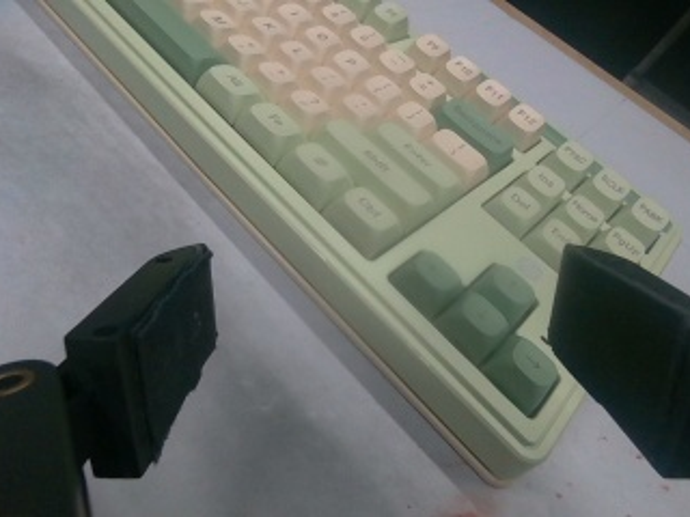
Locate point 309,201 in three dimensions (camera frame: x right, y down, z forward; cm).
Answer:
(-1.2, -1.9, 15.6)

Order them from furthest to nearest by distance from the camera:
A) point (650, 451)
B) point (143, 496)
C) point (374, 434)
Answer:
point (374, 434) > point (143, 496) > point (650, 451)

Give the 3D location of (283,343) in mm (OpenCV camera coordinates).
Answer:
(-19, 26, 145)

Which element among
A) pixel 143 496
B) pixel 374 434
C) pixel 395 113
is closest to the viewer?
pixel 143 496

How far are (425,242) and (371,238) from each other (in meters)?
0.023

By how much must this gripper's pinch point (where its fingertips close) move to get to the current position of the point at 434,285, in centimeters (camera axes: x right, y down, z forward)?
(1.8, 0.2, 2.8)

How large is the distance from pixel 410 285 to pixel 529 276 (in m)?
0.049

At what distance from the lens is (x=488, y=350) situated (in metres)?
0.136

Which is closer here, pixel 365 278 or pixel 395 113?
pixel 365 278

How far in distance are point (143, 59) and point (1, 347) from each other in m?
0.113

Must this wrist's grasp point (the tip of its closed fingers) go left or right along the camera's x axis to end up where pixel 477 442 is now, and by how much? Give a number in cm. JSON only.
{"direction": "right", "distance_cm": 2.8}

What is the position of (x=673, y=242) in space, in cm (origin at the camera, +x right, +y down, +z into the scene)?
(14.2, -0.7, 20.1)

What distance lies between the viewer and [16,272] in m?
0.131

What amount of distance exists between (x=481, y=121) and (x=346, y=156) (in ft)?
0.229

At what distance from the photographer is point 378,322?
0.140 meters

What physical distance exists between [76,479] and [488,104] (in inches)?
8.03

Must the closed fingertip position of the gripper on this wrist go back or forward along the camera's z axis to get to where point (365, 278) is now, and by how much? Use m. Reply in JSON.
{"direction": "forward", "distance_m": 0.031}

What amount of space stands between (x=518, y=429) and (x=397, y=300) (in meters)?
0.049

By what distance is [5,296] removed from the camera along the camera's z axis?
0.126 m

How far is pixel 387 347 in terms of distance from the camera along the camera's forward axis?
14.2 cm

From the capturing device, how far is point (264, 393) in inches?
5.24

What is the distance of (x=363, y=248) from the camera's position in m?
0.148

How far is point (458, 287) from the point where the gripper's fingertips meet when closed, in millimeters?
42

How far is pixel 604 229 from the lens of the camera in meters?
0.189

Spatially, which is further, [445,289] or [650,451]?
[445,289]

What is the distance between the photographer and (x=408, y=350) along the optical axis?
5.37 inches

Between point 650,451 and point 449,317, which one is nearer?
point 650,451
